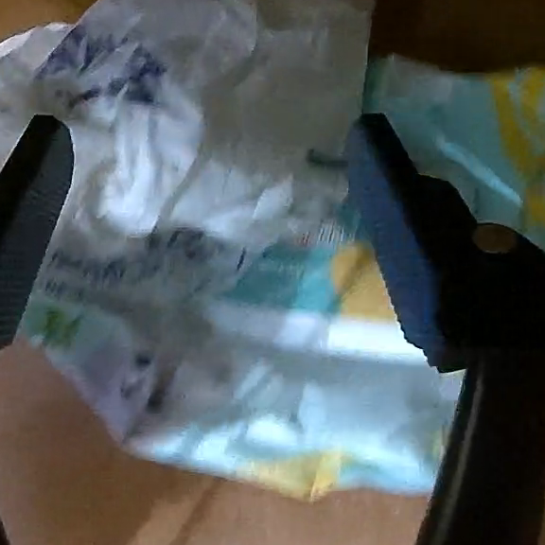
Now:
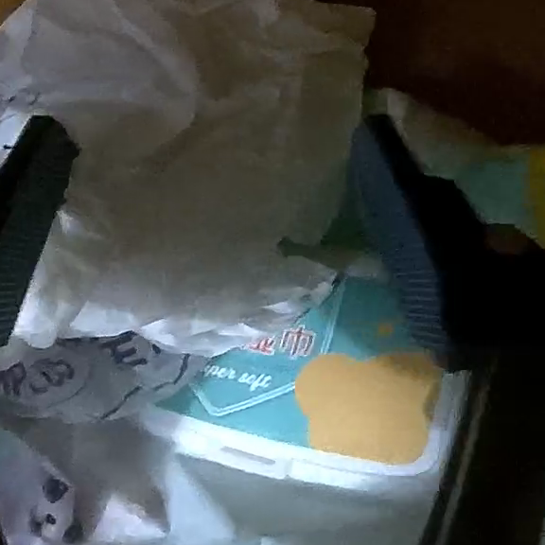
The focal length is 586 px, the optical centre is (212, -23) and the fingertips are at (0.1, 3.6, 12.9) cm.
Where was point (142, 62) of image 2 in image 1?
[205, 30]
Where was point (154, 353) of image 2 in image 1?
[219, 249]
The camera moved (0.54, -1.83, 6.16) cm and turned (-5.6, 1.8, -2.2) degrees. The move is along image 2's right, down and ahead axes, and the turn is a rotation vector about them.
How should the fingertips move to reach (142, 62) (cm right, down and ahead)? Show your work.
Match in image 1: (205, 30)
Lens distortion: small
Without the rotation = (205, 30) rotated by (5.6, -1.8, 2.2) degrees = (186, -28)
Shift in y = -28 - 62 = -90 px
Pixels from centre = -28 - (-23) = -5 px
Depth = (focal length * move down - pixels from centre * move ahead) / shift = (586 * (-1.83) - (-5) * 6.16) / (-90) = (-1072.38 - (-30.8)) / (-90) = -1041.58 / (-90) = 11.6 cm
Right of the camera = (x - centre x) * depth / focal length = (142 - 212) * 11.6 / 586 = -1.4 cm
Down from the camera = (y - centre y) * depth / focal length = (62 - (-23)) * 11.6 / 586 = 1.7 cm
Offset = (right, down, depth) - fingertips = (-1.4, 1.7, 11.6) - (0.1, 3.6, 12.9) = (-1.5, -1.9, -1.3) cm
Between the fingers? no
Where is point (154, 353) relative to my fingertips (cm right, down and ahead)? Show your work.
Match in image 1: (219, 249)
Lens distortion: too large to triangulate
Depth: about 11.6 cm
Right of the camera: about -1.4 cm
Down from the camera: about 8.8 cm
Offset = (right, down, depth) - fingertips = (-1.4, 8.8, 11.6) - (0.1, 3.6, 12.9) = (-1.5, 5.2, -1.3) cm
Between the fingers? no
